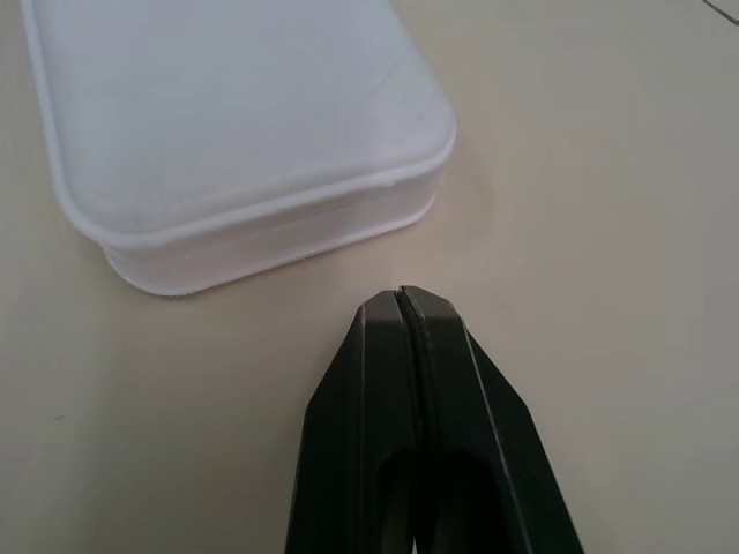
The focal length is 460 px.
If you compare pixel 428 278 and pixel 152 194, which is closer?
pixel 152 194

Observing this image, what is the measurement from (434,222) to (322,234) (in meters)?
0.03

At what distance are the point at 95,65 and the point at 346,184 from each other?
59mm

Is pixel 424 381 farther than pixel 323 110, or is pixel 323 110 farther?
pixel 323 110

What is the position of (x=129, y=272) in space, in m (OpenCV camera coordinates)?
(-0.045, -0.001, 0.087)

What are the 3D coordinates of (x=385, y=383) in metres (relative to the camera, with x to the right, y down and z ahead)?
(0.003, 0.015, 0.062)

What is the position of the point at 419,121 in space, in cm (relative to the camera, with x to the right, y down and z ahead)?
(1.1, -3.2, 9.3)

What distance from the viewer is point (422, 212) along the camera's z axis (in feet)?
0.35

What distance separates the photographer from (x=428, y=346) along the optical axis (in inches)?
2.65

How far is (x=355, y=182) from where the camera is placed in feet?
0.28

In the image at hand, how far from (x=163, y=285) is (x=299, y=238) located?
2.8 centimetres

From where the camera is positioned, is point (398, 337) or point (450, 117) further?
point (450, 117)

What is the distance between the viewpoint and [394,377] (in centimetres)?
6.3

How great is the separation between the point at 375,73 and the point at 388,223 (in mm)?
32

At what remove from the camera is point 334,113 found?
89mm

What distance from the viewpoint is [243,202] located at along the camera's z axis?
8.0cm

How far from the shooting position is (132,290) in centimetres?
9.9

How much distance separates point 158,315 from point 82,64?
0.05m

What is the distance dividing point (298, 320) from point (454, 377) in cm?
4.5

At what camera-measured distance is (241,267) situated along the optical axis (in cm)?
9.5

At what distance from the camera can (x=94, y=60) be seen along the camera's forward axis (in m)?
0.09
